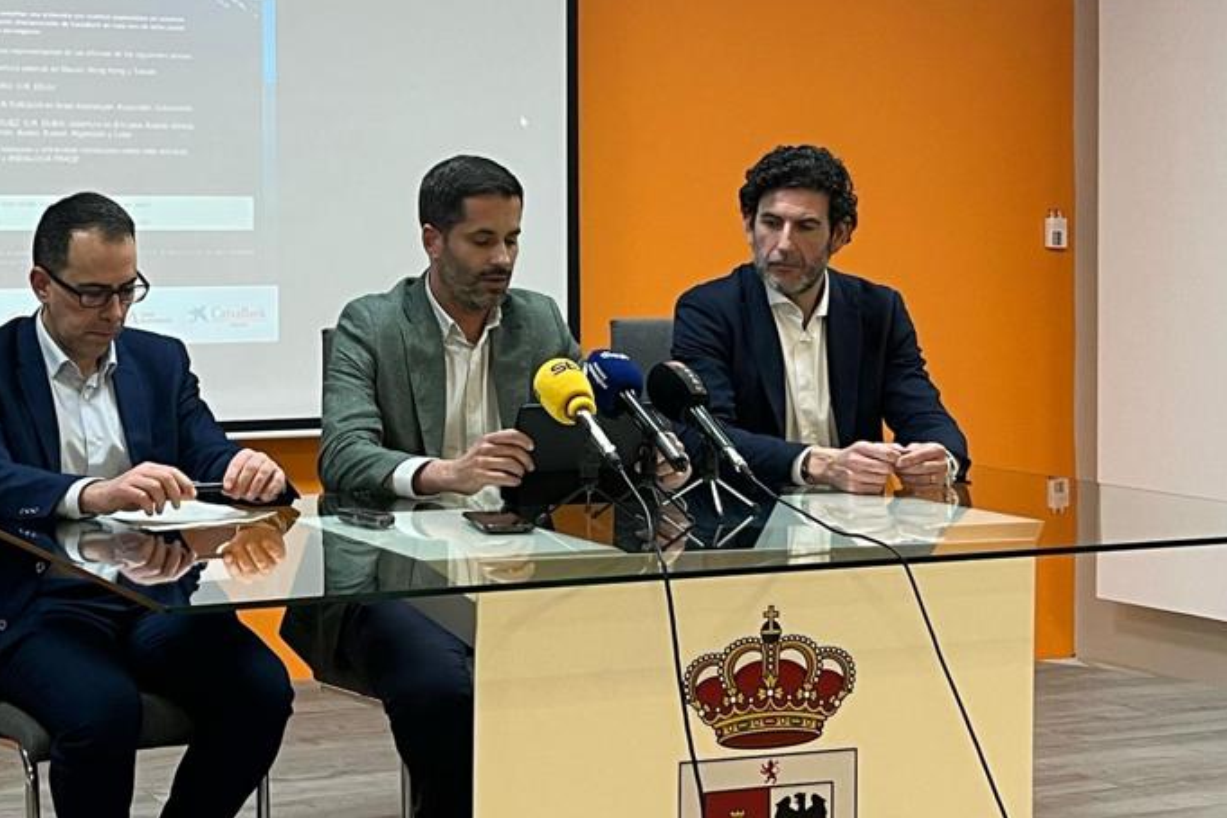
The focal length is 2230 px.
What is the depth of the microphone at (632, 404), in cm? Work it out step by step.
Edges: (611, 350), (677, 471)
True size parallel to the image plane ≈ 20.1 cm
Size in pixels = √((677 - 611)² + (471 - 350)²) = 138 px
Depth = focal length × true size / size in pixels = 2230 × 20.1 / 138 = 324.8 cm
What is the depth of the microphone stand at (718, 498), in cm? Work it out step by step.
Edges: (698, 434), (728, 549)
True size parallel to the image plane ≈ 18.0 cm
Size in pixels = √((728 - 698)² + (549 - 434)²) = 119 px
Depth = focal length × true size / size in pixels = 2230 × 18.0 / 119 = 337.3 cm
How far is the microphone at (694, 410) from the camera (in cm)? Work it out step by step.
Edges: (647, 376), (750, 471)
True size parallel to the image plane ≈ 20.8 cm
Size in pixels = √((750 - 647)² + (471 - 376)²) = 140 px
Depth = focal length × true size / size in pixels = 2230 × 20.8 / 140 = 331.3 cm
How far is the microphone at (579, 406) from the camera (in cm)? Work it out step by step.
Edges: (571, 359), (612, 465)
True size parallel to the image plane ≈ 16.6 cm
Size in pixels = √((612 - 571)² + (465 - 359)²) = 114 px
Depth = focal length × true size / size in pixels = 2230 × 16.6 / 114 = 324.7 cm
